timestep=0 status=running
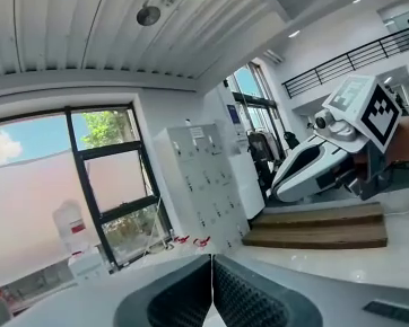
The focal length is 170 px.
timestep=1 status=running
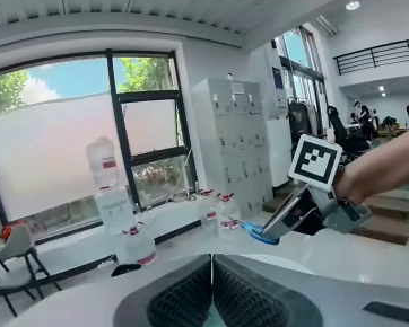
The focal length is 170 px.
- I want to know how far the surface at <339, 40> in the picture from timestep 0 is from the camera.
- Around 17.7 ft.
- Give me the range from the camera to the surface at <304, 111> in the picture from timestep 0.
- Its depth is about 28.6 ft.
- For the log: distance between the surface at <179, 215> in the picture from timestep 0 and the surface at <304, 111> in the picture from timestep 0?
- Around 31.2 ft, point to point.
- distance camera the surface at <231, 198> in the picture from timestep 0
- It's about 8.8 ft away.
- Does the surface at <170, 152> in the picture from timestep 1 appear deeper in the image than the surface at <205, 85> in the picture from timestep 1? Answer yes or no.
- yes
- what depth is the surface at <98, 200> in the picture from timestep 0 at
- It's 7.1 ft away.
